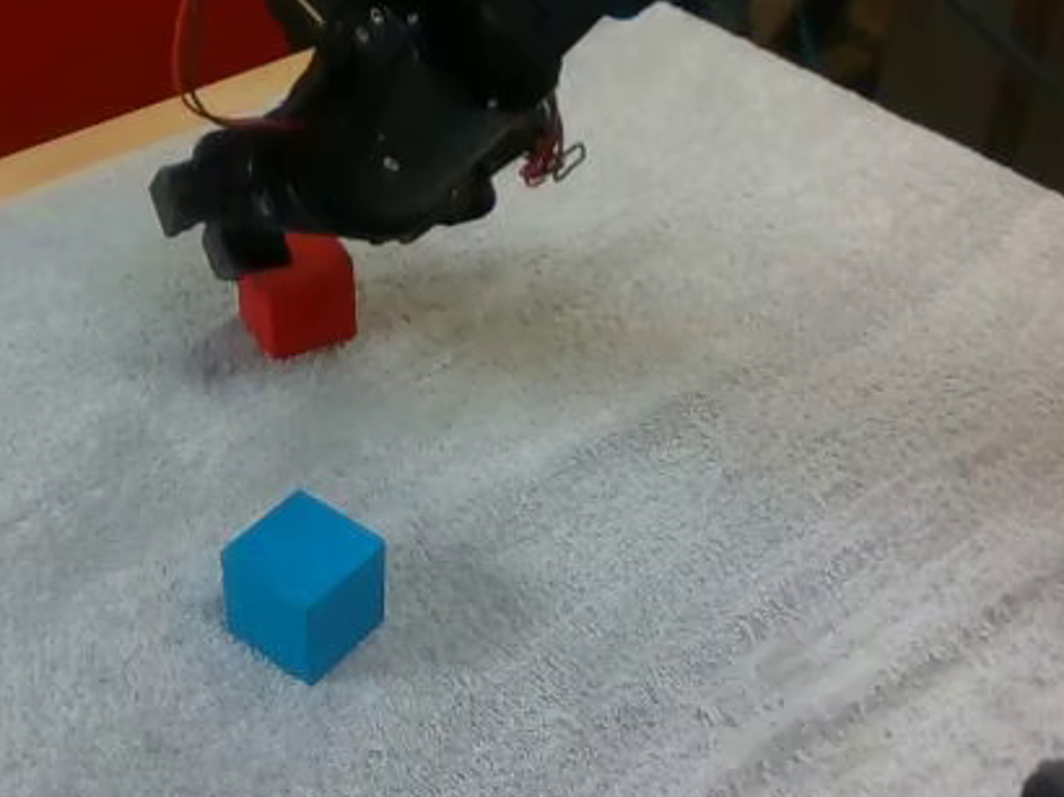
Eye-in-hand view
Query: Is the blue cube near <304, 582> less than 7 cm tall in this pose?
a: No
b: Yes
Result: b
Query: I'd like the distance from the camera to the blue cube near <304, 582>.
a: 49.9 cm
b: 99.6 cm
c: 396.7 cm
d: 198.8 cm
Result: a
